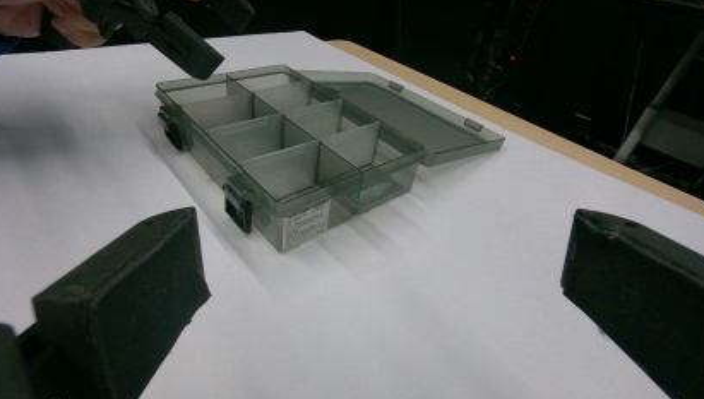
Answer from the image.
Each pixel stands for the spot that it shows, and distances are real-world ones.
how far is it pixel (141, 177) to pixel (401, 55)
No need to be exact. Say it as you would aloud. One hundred forty-seven centimetres
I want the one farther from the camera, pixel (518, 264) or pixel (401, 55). Pixel (401, 55)
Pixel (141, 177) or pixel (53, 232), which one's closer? Pixel (53, 232)
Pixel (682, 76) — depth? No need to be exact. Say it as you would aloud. One hundred twenty-three centimetres
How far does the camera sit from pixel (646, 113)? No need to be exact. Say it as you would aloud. One hundred thirty-three centimetres
